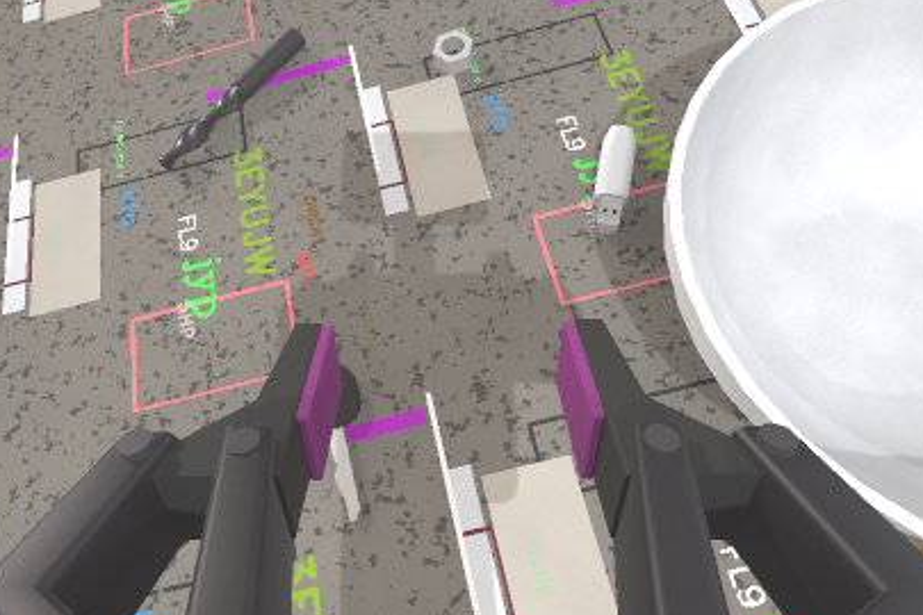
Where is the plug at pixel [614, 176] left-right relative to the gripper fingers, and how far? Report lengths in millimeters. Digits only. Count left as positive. -65
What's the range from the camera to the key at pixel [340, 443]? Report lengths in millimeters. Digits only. 194
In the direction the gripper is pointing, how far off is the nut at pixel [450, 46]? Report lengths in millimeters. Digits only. 186
